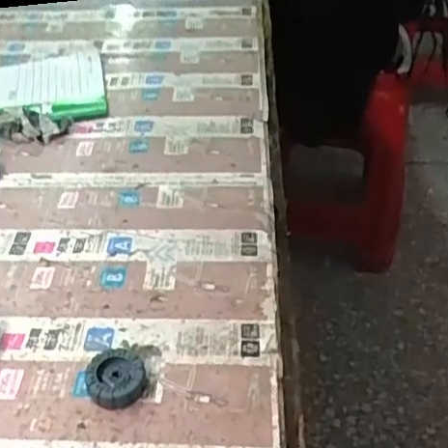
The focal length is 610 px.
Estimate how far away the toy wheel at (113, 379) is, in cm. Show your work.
Endpoints: (85, 379), (148, 379)
Actual size ≈ 4.1 cm
Size in the image = 148 − 85 = 63 px
Distance from the camera = focal length × actual size / size in the image = 610 × 4.1 / 63 = 39.7 cm
